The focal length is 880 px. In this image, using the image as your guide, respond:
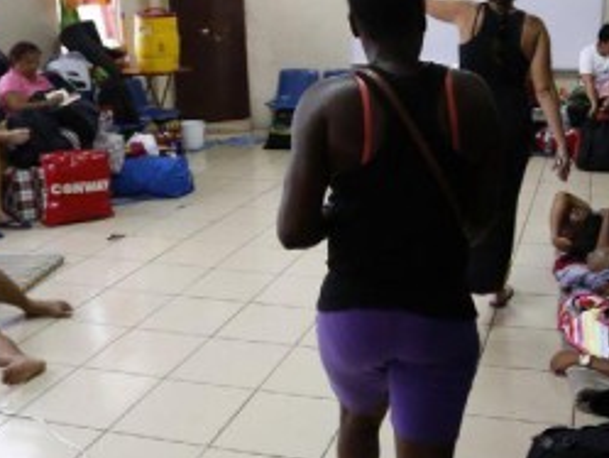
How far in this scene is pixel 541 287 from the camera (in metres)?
4.24

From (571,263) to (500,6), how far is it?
162 centimetres

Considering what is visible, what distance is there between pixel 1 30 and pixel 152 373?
458 centimetres

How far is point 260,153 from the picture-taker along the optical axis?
826cm

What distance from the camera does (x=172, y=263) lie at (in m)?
4.90

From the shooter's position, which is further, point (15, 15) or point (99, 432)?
point (15, 15)

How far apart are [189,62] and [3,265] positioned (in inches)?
186

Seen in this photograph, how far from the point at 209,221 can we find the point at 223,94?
361cm

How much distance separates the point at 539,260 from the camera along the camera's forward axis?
15.3 ft

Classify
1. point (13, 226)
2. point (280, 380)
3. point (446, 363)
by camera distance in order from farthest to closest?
point (13, 226) > point (280, 380) > point (446, 363)

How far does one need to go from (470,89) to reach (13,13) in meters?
6.46

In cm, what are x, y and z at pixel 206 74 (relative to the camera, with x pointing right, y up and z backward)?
(-99, 157, -913)

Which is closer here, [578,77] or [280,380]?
[280,380]

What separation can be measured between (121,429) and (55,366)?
69 cm

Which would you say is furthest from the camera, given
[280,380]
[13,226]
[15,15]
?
[15,15]

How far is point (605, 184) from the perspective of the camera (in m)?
6.47

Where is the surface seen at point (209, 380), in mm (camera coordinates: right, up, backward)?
(-363, -583, -3363)

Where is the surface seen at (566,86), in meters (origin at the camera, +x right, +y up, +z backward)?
(2.39, 1.29, -7.93)

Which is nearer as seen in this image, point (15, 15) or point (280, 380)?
point (280, 380)

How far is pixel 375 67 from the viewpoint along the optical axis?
4.91ft

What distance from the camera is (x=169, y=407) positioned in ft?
10.4

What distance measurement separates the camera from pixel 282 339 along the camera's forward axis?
376 centimetres

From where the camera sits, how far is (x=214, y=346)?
370 cm
